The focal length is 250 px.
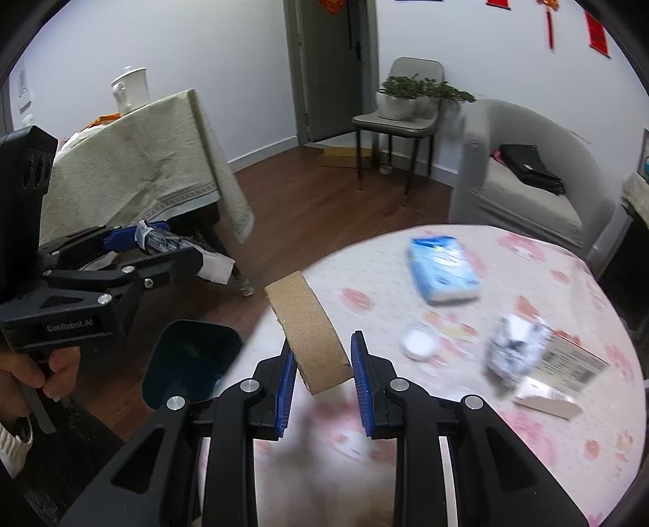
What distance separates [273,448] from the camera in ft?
0.422

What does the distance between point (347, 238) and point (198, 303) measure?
2.265 feet

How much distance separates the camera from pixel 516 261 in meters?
0.224

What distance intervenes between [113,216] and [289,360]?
549mm

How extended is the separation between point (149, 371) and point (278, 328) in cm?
43.5

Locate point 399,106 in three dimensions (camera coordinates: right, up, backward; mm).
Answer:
(387, 856, -1023)

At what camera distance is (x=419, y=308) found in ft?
0.650

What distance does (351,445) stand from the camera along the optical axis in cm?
12.9

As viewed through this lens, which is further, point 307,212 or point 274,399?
point 307,212

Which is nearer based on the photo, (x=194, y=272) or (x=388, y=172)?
(x=194, y=272)

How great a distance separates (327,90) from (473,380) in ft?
8.514

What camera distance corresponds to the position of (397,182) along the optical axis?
1.466 m

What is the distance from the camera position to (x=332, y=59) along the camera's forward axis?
1.745 m

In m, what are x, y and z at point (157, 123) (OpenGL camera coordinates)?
(-0.349, 0.315, -0.362)

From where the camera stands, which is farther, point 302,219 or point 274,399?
point 302,219

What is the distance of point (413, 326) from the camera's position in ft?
0.611

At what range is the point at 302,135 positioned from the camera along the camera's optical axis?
2.104m

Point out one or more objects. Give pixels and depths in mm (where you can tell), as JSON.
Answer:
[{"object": "small white lid", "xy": [419, 343], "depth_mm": 176}, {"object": "card box", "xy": [559, 379]}, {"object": "draped side table", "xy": [134, 170], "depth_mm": 381}, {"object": "tissue pack", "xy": [441, 270], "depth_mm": 203}, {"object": "teal bin", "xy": [190, 361], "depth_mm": 560}]
